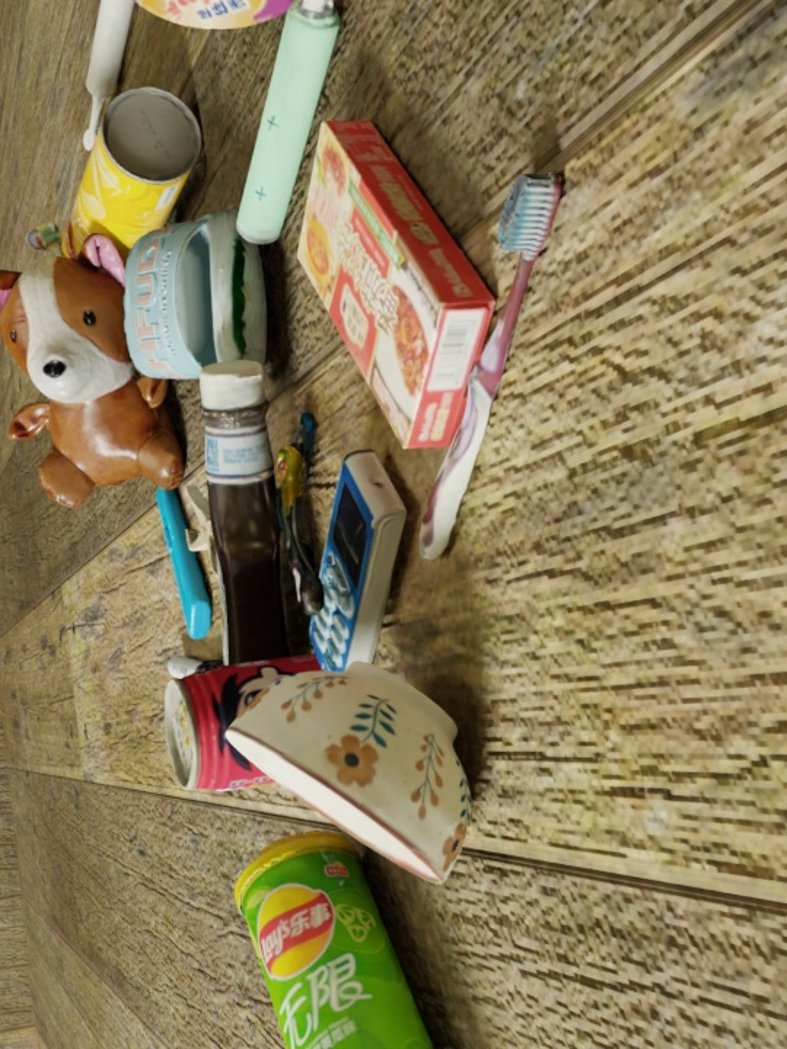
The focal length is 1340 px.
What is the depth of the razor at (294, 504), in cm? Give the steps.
Edges: (301, 414), (308, 617)
Actual size parallel to the image plane ≈ 10.5 cm
Apparent size = √((308 - 301)² + (617 - 414)²) = 203 px
Depth = focal length · actual size / apparent size = 1340 · 10.5 / 203 = 69.3 cm
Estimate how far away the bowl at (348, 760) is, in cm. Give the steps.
Edges: (242, 687), (462, 845)
Actual size parallel to the image plane ≈ 11.9 cm
Apparent size = √((462 - 242)² + (845 - 687)²) = 271 px
Depth = focal length · actual size / apparent size = 1340 · 11.9 / 271 = 58.8 cm
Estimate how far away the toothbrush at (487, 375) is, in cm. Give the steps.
Edges: (543, 174), (421, 556)
Actual size parallel to the image plane ≈ 15.7 cm
Apparent size = √((543 - 421)² + (556 - 174)²) = 401 px
Depth = focal length · actual size / apparent size = 1340 · 15.7 / 401 = 52.5 cm
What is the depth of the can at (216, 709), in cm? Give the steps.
Edges: (181, 785), (315, 656)
Actual size parallel to the image plane ≈ 10.0 cm
Apparent size = √((315 - 181)² + (785 - 656)²) = 186 px
Depth = focal length · actual size / apparent size = 1340 · 10.0 / 186 = 72.0 cm
